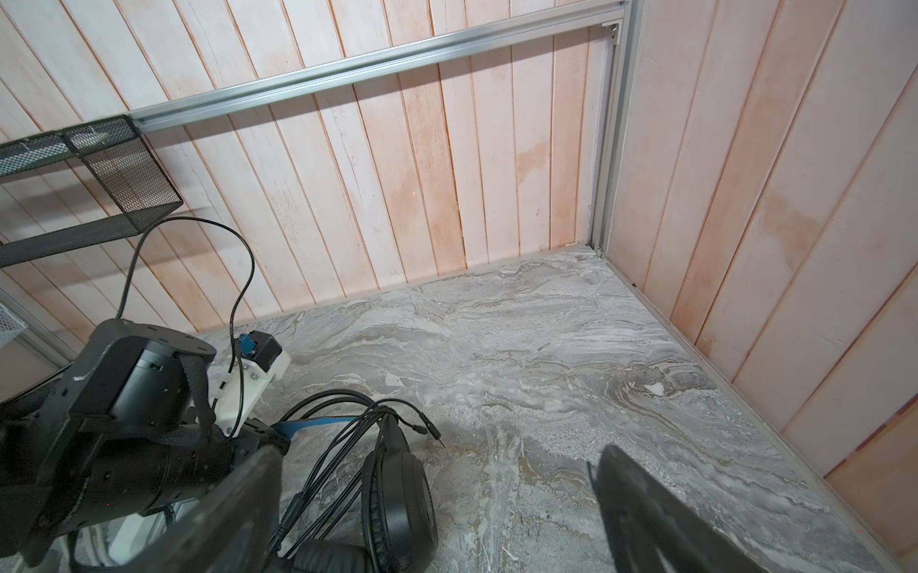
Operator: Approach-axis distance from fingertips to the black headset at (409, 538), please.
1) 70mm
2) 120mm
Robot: 1
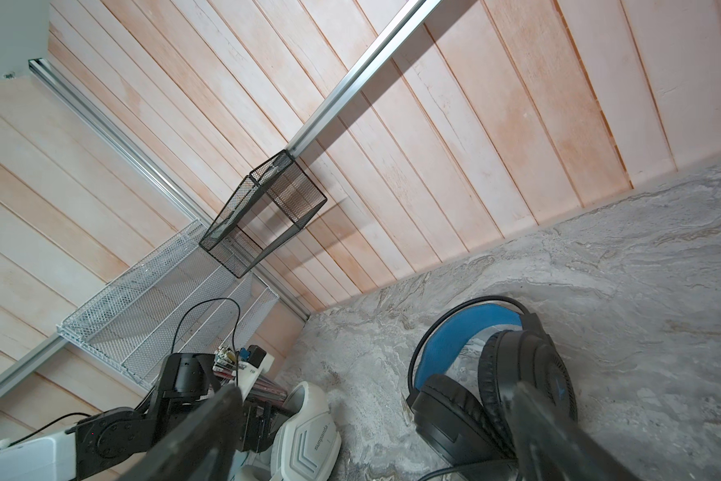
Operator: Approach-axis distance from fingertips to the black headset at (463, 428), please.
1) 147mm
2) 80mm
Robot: 2
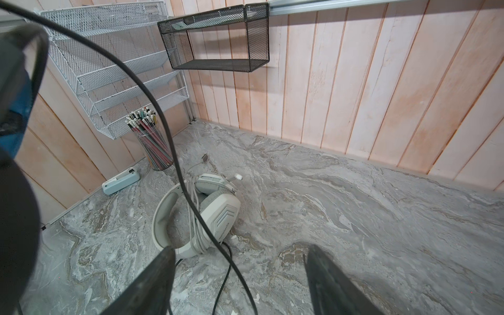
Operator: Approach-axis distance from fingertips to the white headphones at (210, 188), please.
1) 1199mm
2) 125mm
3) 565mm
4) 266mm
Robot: 4
